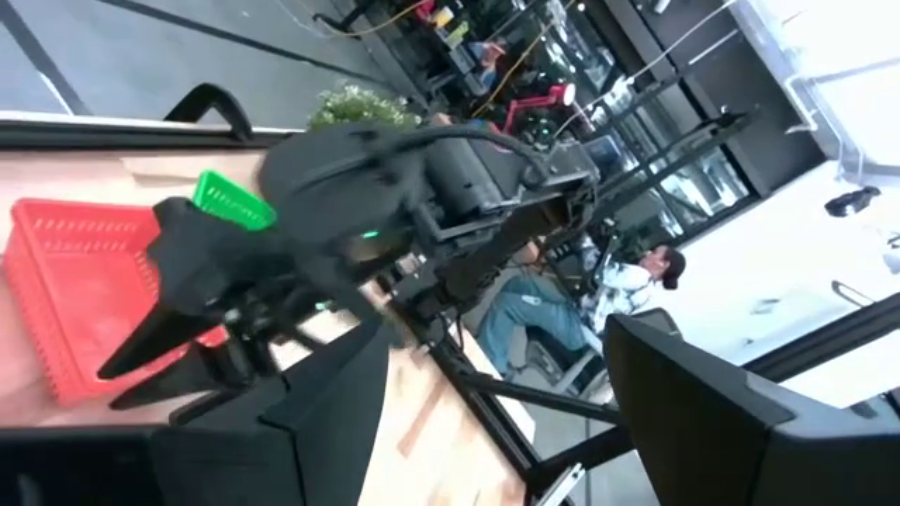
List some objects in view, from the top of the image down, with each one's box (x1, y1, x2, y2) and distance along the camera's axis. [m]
red desk lamp: [502, 83, 575, 134], 2.974 m
green potted plant: [308, 84, 422, 129], 0.611 m
red plastic basket: [3, 200, 184, 406], 0.386 m
office chair: [520, 308, 683, 398], 2.787 m

